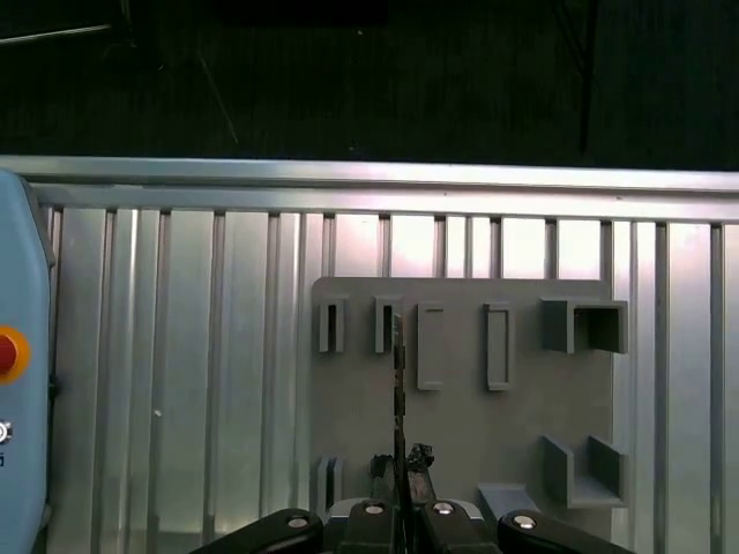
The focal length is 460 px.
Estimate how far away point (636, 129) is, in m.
1.120
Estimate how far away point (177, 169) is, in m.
0.326
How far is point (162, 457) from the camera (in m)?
0.321
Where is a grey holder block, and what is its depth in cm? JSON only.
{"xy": [570, 326], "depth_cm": 27.9}
